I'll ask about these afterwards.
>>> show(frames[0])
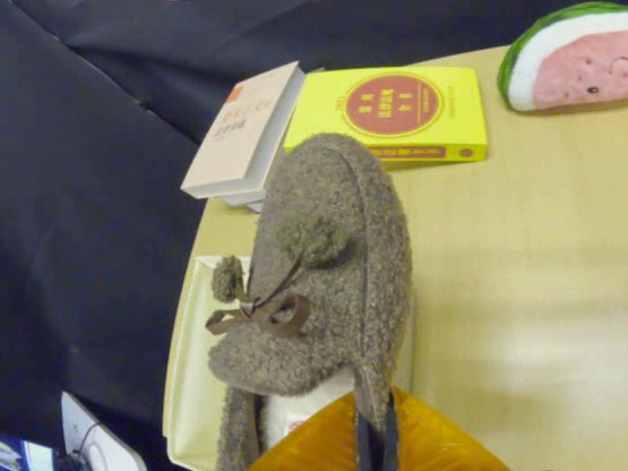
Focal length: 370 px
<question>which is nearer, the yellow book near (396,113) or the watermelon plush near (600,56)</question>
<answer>watermelon plush</answer>
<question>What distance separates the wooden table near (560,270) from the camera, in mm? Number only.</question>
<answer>321</answer>
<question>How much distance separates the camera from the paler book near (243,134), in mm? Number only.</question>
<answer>561</answer>
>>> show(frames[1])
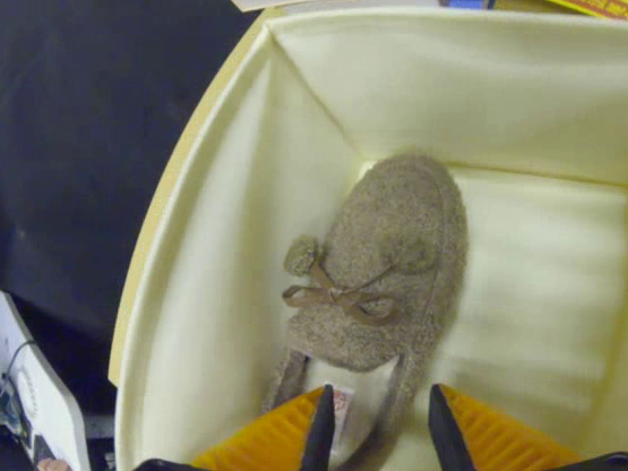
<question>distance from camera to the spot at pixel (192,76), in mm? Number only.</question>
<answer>757</answer>
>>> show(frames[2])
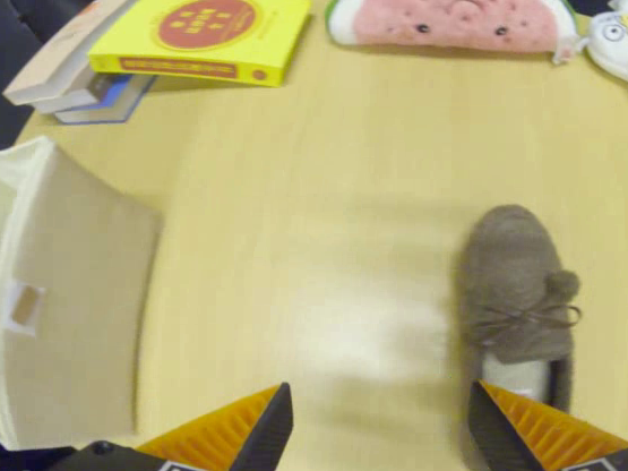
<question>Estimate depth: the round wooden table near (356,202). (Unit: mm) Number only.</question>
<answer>330</answer>
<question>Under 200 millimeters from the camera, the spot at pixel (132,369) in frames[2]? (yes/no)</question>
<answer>No</answer>
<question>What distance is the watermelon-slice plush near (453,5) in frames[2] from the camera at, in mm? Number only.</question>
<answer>294</answer>
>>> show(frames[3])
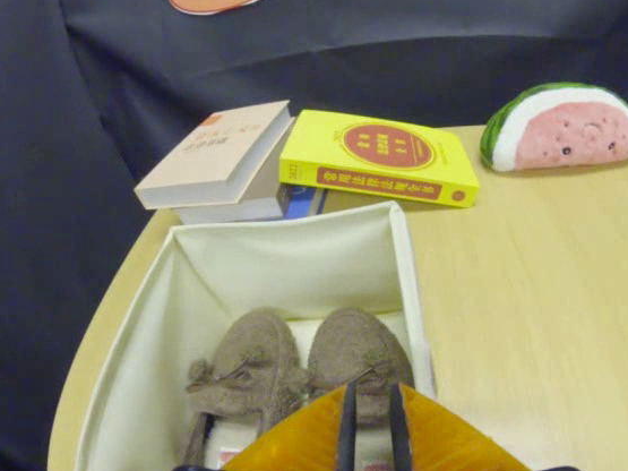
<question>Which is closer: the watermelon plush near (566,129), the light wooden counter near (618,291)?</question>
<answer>light wooden counter</answer>
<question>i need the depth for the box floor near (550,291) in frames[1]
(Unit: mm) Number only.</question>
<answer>190</answer>
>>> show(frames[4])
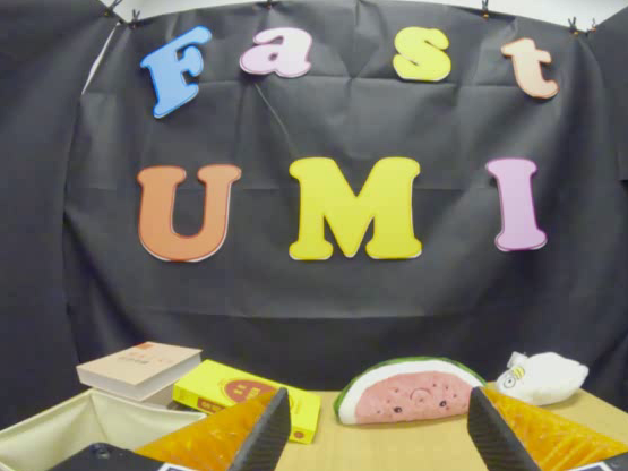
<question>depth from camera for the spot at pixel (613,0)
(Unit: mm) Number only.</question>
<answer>869</answer>
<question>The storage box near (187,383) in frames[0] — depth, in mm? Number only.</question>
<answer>355</answer>
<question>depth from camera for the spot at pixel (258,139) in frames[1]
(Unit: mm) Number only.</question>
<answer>165</answer>
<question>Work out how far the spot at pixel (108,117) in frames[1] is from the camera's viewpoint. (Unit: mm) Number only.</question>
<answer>647</answer>
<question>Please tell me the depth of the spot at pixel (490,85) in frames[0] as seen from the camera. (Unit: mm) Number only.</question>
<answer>480</answer>
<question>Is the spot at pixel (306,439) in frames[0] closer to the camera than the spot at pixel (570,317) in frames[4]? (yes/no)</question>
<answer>Yes</answer>
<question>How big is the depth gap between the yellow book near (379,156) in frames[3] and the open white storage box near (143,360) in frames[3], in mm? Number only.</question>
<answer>228</answer>
